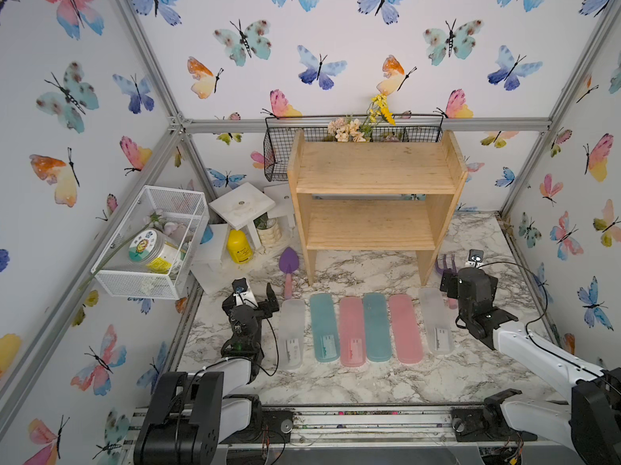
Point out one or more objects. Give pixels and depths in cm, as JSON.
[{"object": "purple toy trowel", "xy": [289, 259], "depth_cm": 109.4}, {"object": "yellow bottle", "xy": [239, 247], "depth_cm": 99.4}, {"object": "small white stool", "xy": [240, 207], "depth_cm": 94.2}, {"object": "black wire basket", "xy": [276, 144], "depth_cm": 98.7}, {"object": "artificial flower stem in basket", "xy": [166, 227], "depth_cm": 76.6}, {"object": "small potted plant", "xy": [268, 229], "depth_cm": 106.5}]
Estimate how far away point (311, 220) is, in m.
0.924
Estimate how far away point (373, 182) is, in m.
0.706
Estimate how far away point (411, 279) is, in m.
1.040
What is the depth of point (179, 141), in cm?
95.1
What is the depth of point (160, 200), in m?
0.786
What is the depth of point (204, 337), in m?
0.904
